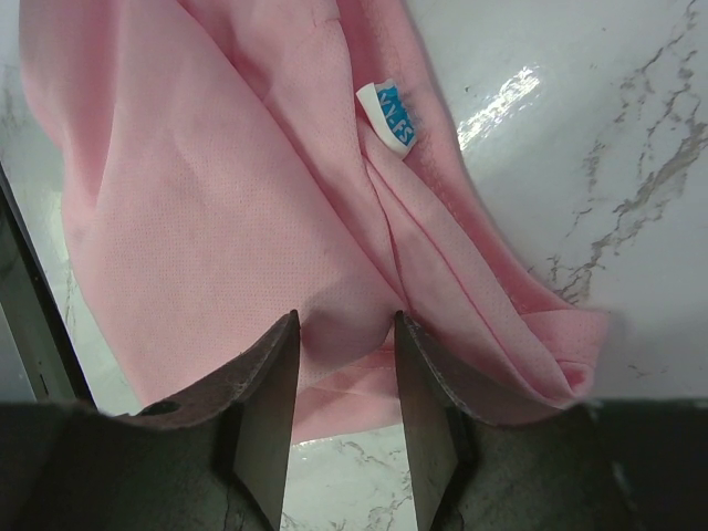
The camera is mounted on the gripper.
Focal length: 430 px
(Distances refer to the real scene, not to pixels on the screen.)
Q: distance between the spot at x=175, y=113 and the spot at x=141, y=118? Tell me briefly. -> Around 0.016 m, point to point.
Q: distance between the spot at x=654, y=339 and the spot at x=19, y=319? Tell me briefly. -> Around 0.572 m, point to point.
Q: distance between the spot at x=649, y=375 and the spot at x=51, y=397? Tell me briefly. -> Around 0.522 m, point to point.
Could you estimate how far the spot at x=19, y=319 is from the camera? Answer in a sentence. -> I'd say 0.469 m.
Need depth of the spot at x=105, y=493 from the camera. Tell me briefly. -> Maybe 0.039 m.
what depth is the spot at x=175, y=113 at
Tell me briefly. -> 0.160 m or so.
the depth at the spot at x=141, y=118? Tell me briefly. -> Maybe 0.165 m.
